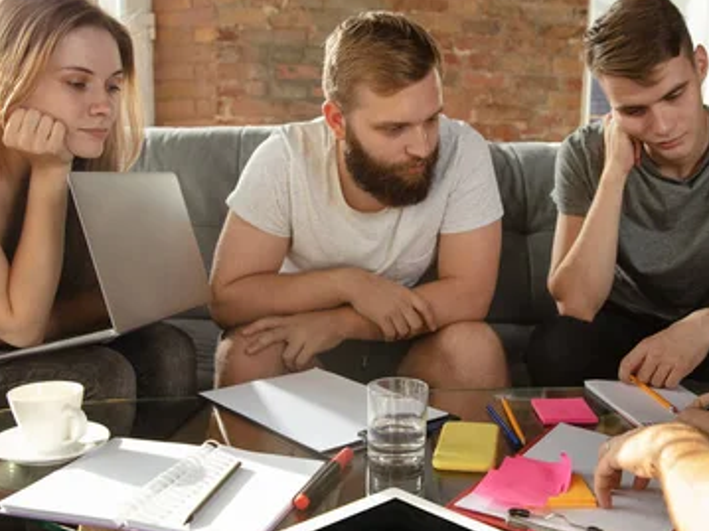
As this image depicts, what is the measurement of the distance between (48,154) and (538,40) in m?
2.85

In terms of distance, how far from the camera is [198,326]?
2322 millimetres

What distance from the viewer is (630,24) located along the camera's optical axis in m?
1.62

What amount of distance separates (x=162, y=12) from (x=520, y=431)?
128 inches

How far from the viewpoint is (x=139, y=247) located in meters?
1.54

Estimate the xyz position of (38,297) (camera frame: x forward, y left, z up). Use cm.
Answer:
(155, 54, -5)

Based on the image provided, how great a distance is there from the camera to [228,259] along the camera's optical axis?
1825 millimetres

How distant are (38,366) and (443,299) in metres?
0.76

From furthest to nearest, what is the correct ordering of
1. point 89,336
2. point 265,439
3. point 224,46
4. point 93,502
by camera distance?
point 224,46 > point 89,336 > point 265,439 > point 93,502

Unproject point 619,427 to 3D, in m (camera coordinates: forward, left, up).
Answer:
(1.22, -0.38, -0.24)

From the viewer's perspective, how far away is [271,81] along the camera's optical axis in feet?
12.6

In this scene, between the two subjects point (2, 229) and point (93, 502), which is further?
point (2, 229)

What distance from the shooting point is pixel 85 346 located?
5.18 ft

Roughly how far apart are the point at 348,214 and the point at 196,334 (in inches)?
25.0

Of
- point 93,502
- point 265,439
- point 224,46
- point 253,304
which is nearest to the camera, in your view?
point 93,502

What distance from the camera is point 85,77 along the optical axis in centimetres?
163

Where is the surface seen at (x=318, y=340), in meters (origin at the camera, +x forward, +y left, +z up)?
(1.68, 0.07, -0.14)

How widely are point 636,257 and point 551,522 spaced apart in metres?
1.13

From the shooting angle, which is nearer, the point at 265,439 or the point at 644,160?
the point at 265,439

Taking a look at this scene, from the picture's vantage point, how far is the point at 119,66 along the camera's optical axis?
168 cm

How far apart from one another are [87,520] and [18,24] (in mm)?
1003

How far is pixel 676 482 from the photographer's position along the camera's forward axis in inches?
28.3
